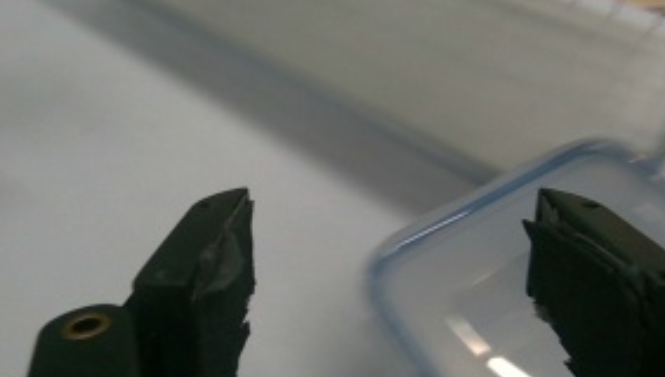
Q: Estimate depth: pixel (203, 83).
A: about 0.341 m
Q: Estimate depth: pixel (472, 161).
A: about 0.281 m
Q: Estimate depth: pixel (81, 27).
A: about 0.390 m
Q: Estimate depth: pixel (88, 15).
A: about 0.398 m
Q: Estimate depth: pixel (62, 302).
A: about 0.256 m
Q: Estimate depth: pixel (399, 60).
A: about 0.334 m
